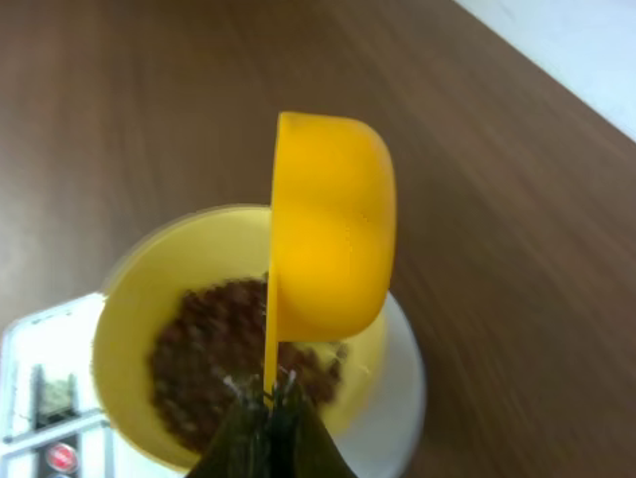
**Can you tell if the spot at (461, 46) is more than 240mm away from the camera? Reply YES or NO.**
YES

**distance from camera to the spot at (601, 111)?**
401mm

**Distance between the spot at (269, 198) and the spot at (369, 345) please**
181mm

**In this picture, how far from the camera is the spot at (478, 352)?**
263mm

**need distance the spot at (601, 111) to the spot at (188, 234)**
380mm

**How much further away from here is the spot at (269, 198) than the spot at (369, 345)?**
154mm

**Depth of the spot at (188, 234) from the viewer?**
209mm

